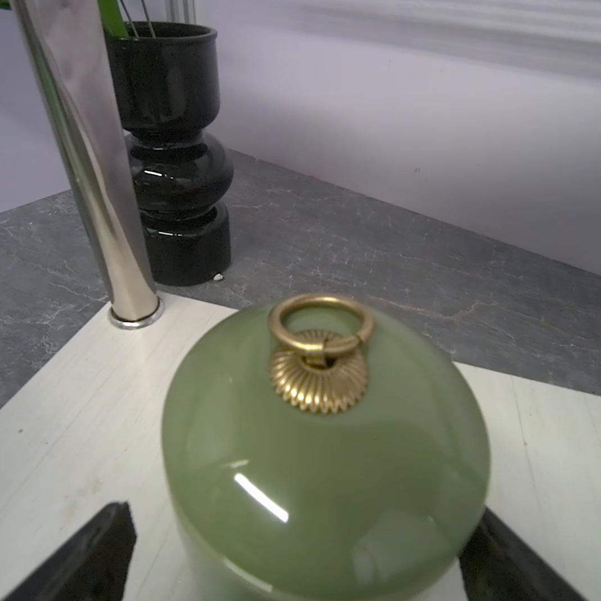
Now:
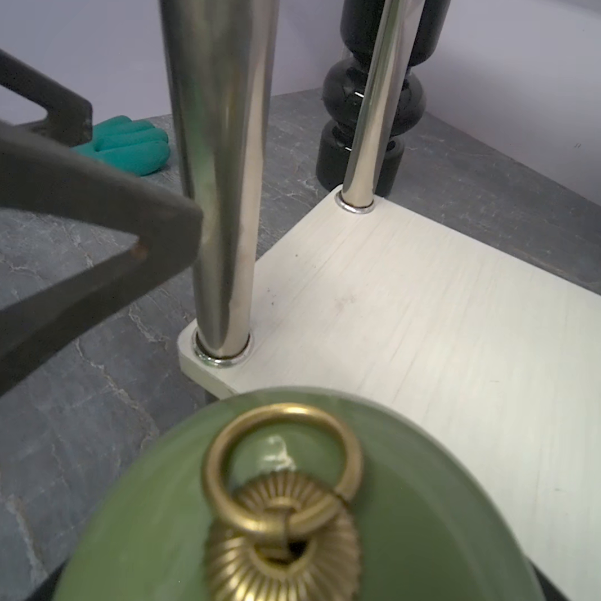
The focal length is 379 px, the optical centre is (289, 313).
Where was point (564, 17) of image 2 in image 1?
[367, 54]
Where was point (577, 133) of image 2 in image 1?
[412, 159]
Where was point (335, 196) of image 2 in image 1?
[108, 312]
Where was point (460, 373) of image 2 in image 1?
hidden
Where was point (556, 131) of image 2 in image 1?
[393, 160]
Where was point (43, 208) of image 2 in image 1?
moved
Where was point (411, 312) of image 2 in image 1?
hidden
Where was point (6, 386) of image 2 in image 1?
moved
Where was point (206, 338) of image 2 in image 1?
moved
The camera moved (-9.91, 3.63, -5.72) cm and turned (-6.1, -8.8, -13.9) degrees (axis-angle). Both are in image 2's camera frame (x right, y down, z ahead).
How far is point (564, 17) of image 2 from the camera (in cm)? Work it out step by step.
Match in image 1: (367, 54)
Lens distortion: small, but non-square pixels can throw off triangulation
Depth by eye ≈ 45.0 cm
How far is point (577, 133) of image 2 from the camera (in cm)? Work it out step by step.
Match in image 1: (412, 159)
Lens distortion: small, but non-square pixels can throw off triangulation
Depth by eye ≈ 48.0 cm
